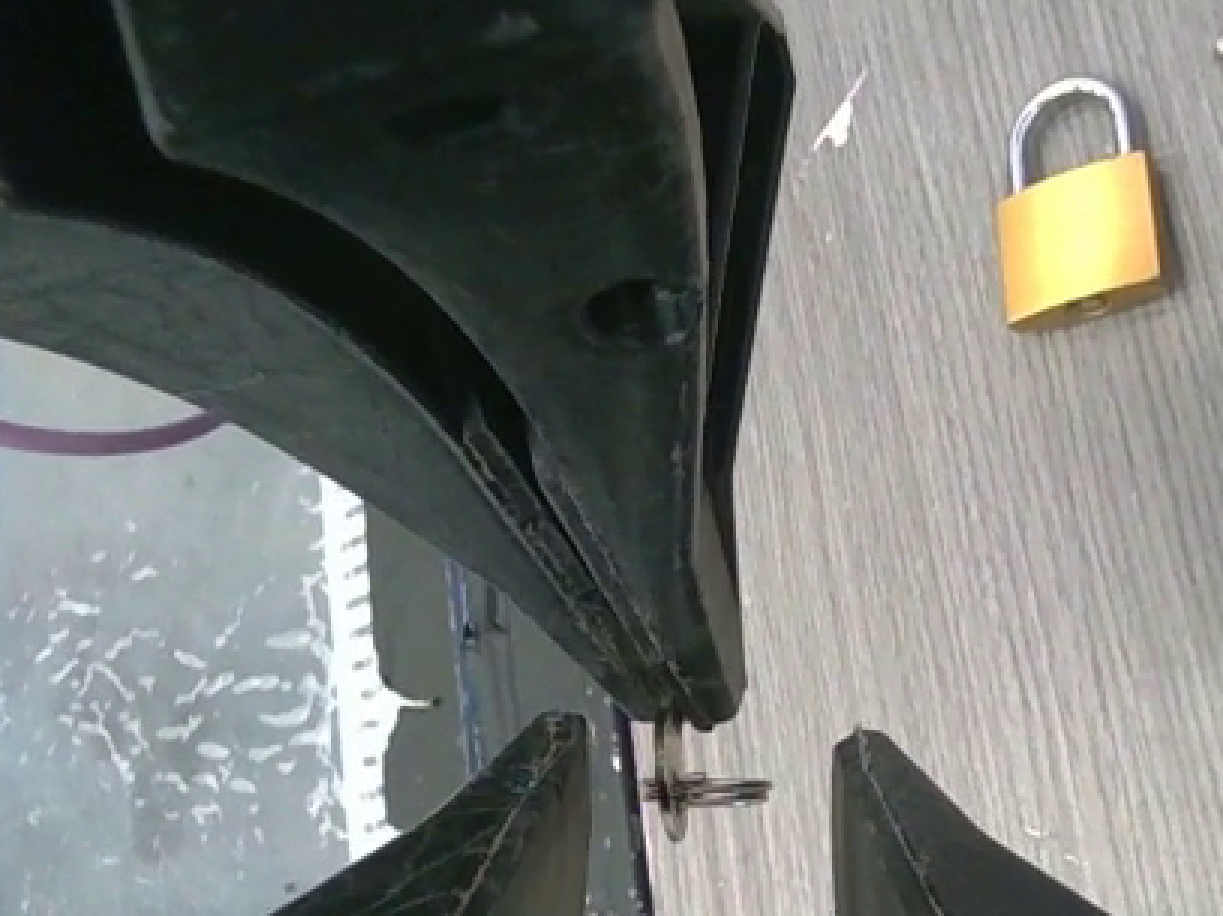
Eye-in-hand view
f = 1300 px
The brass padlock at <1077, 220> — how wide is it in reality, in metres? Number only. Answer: 0.034
